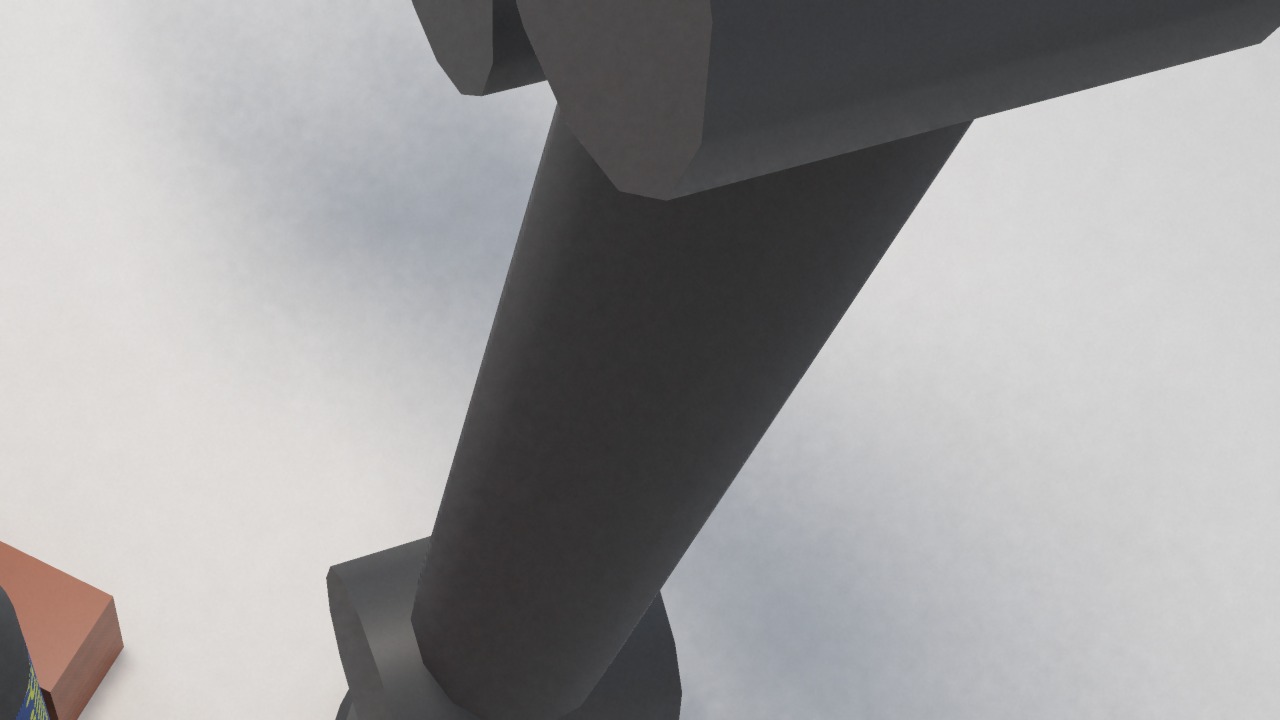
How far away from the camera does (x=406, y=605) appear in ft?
1.97

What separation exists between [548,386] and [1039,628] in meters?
0.46

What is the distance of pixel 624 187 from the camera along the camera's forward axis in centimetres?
26.5

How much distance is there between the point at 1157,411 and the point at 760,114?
65.5 centimetres

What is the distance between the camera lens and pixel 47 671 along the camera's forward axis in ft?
2.29

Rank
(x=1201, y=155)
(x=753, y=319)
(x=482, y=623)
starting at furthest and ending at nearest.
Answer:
(x=1201, y=155), (x=482, y=623), (x=753, y=319)

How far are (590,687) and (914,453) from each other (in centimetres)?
28.3

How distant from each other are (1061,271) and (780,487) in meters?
0.16

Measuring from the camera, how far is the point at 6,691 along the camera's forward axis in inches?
23.66

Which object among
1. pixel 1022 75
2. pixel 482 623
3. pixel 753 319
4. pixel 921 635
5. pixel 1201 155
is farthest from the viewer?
pixel 1201 155

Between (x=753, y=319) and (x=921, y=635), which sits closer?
(x=753, y=319)

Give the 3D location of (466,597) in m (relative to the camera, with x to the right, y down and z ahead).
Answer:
(-0.042, 0.058, 0.516)

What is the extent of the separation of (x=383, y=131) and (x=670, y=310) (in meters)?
0.56

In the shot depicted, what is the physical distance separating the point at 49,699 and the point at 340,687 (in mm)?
104

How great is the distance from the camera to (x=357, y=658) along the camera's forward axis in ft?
2.04

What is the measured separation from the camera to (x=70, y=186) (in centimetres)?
84.6

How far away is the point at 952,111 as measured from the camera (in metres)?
0.26

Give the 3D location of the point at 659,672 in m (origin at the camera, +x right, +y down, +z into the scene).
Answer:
(0.006, 0.090, 0.614)

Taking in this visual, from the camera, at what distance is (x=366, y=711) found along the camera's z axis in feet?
2.09

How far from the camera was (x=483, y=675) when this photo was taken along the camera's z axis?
557mm

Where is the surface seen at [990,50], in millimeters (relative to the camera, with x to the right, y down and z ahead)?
(40, -35, 244)

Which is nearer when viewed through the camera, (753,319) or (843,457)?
(753,319)
